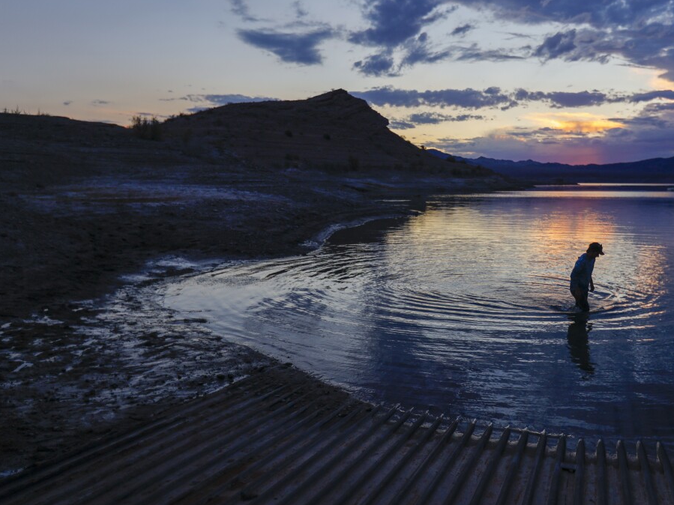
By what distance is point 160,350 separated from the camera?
331 inches

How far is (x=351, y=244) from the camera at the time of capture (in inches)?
823

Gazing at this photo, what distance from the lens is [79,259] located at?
14.3 metres

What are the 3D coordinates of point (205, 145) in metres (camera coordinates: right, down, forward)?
(-9.44, -7.65, 41.37)

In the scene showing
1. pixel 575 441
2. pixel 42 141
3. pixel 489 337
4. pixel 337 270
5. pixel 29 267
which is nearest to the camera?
pixel 575 441

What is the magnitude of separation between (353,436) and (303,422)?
24.5 inches

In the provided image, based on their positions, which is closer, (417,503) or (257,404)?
(417,503)

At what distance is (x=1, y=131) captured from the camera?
29315 mm

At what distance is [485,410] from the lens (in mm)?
6676

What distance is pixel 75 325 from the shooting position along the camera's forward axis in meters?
9.51

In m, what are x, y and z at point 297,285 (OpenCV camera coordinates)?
(-0.94, 0.79, 13.52)

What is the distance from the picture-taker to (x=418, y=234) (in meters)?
24.7

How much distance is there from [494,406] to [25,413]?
17.1 feet

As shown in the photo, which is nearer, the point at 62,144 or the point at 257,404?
the point at 257,404

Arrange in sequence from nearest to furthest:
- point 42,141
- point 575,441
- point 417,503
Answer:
point 417,503
point 575,441
point 42,141

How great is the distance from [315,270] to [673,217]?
97.3 feet

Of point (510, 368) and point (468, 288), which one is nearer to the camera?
point (510, 368)

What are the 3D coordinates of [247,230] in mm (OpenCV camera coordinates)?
(-3177, -780, 20327)

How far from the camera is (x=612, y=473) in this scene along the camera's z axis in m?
4.99

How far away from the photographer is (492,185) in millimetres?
77224

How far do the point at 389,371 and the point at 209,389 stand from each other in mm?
2542

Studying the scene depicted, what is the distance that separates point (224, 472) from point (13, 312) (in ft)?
22.3

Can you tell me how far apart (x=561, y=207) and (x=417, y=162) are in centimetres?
3467
